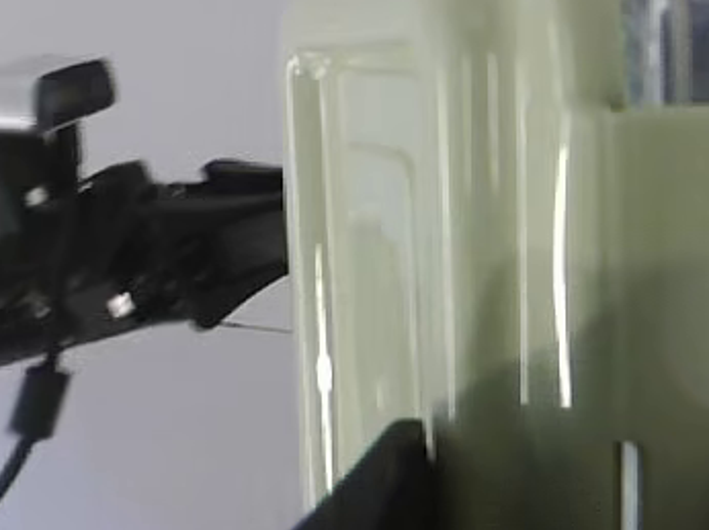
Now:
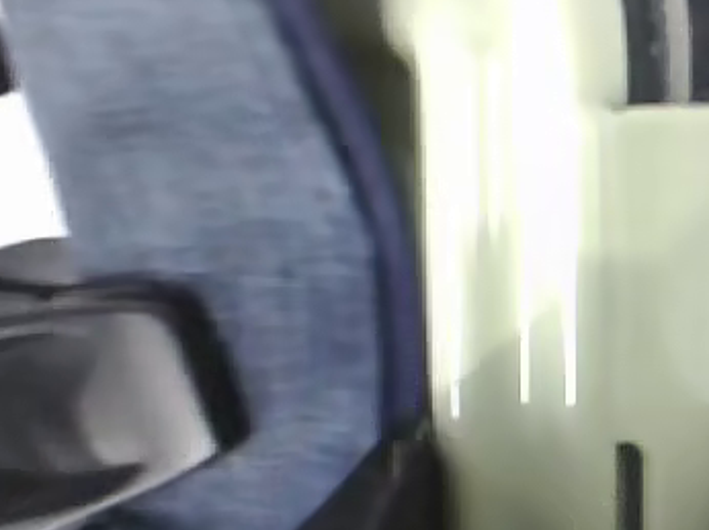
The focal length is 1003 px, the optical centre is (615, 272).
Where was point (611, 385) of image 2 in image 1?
moved
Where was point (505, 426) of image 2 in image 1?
moved
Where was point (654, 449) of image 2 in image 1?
moved
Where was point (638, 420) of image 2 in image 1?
moved
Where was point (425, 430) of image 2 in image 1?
on the gripper
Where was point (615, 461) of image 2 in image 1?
moved
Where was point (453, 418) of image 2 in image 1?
moved
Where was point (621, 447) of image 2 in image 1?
moved
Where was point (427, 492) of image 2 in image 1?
on the gripper
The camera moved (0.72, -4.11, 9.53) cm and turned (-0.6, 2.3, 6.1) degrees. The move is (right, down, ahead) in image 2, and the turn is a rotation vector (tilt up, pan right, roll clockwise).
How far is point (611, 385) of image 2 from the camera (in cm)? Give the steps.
In image 1: it moved, so can't triangulate
Depth ≈ 9.7 cm
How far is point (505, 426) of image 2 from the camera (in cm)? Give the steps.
In image 1: it moved, so can't triangulate
Depth ≈ 10.1 cm
